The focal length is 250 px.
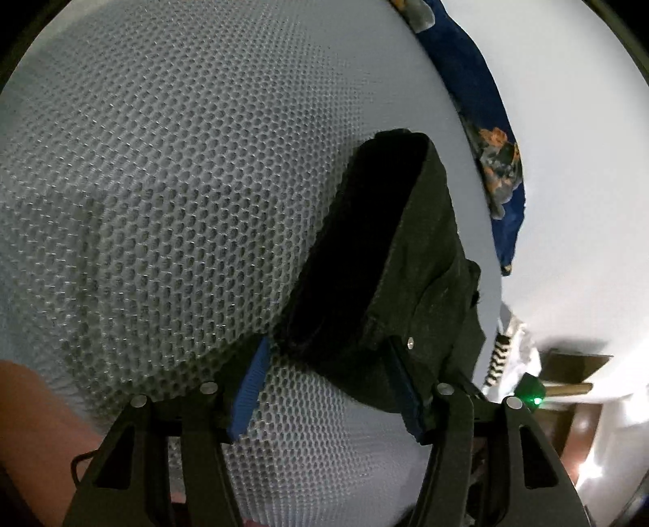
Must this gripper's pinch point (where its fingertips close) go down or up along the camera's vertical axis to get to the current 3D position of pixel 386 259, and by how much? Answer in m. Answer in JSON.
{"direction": "up", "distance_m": 0.042}

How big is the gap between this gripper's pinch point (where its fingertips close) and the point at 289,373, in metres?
0.027

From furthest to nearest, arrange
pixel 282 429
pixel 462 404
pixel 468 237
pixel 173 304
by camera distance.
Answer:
1. pixel 468 237
2. pixel 282 429
3. pixel 173 304
4. pixel 462 404

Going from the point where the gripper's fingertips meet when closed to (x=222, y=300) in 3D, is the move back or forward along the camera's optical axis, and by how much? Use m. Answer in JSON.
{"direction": "back", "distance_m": 0.026}

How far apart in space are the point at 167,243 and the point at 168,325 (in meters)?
0.033

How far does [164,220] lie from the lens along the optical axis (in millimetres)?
83

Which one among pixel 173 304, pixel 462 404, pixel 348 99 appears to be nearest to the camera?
pixel 462 404

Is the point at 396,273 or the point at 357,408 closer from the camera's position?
the point at 396,273

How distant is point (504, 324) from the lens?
106.9 cm

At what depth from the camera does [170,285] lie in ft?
0.286

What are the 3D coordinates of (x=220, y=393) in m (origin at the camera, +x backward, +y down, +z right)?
(-0.071, 0.039, -0.034)

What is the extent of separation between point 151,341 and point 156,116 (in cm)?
9.3

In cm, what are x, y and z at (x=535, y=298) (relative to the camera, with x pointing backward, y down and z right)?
(-93.4, 12.1, 106.8)

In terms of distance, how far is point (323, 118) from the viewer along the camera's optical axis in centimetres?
14.6

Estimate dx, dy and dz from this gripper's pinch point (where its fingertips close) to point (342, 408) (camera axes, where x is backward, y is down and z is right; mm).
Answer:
(-31, 60, 14)

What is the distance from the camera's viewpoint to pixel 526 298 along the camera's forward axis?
0.971 meters

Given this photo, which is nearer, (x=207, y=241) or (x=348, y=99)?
(x=207, y=241)

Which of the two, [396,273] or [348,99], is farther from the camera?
[348,99]

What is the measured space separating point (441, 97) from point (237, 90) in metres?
0.428

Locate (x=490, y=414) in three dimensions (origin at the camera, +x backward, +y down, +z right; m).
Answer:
(-0.062, 0.048, 0.057)

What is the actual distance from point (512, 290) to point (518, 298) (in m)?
0.093

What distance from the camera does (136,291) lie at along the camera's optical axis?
7.6 centimetres

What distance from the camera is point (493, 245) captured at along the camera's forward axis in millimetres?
664

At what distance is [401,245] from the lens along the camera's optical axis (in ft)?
0.417

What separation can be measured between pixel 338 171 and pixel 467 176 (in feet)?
1.295

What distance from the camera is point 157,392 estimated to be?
0.081 metres

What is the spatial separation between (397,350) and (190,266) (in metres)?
0.093
